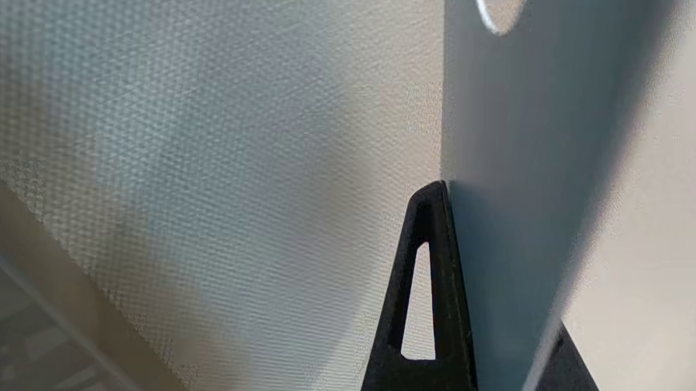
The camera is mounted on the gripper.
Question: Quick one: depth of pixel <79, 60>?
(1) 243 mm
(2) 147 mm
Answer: (2)

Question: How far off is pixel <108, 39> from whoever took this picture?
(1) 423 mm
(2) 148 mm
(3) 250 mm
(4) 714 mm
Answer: (2)

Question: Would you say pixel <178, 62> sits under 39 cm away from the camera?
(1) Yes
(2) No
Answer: (1)

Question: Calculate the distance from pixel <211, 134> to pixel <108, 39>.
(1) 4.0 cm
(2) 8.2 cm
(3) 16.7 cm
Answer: (1)

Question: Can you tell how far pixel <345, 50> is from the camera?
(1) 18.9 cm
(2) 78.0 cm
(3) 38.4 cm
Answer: (1)

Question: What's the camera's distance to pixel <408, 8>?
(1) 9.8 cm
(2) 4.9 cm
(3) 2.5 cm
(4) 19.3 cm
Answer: (4)

